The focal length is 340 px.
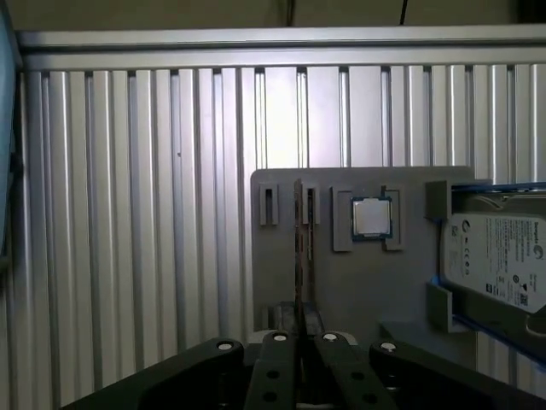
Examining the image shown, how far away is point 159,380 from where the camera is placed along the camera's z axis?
88 mm

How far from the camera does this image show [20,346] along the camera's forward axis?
31.3 centimetres

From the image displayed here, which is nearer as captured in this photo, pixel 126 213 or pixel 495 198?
pixel 495 198

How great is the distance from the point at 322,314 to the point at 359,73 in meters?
0.224

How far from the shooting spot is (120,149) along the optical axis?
0.311m

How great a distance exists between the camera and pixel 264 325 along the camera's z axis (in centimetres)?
30.1

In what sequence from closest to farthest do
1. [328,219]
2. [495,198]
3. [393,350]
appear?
[393,350]
[495,198]
[328,219]

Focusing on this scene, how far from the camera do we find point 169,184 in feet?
1.023

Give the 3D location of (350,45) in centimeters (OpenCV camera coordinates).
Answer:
(7.2, -15.3, 31.5)

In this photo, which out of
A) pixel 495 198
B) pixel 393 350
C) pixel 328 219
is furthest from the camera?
pixel 328 219

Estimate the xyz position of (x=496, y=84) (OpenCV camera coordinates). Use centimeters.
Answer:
(20.9, -11.6, 31.3)

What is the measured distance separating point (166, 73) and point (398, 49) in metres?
0.217

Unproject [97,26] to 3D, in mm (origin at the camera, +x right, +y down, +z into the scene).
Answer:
(-168, -173, 318)

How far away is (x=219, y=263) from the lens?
0.314m

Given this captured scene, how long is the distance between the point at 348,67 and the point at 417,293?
0.718 feet

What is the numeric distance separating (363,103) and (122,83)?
0.225m

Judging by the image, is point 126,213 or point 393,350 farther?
point 126,213

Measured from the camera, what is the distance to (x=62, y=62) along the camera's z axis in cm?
30.9

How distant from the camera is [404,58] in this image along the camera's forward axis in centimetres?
31.2

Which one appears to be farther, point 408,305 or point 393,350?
point 408,305

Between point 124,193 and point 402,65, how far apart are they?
11.25 inches

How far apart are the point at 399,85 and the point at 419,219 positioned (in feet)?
0.410

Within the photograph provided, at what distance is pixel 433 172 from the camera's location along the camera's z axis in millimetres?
307
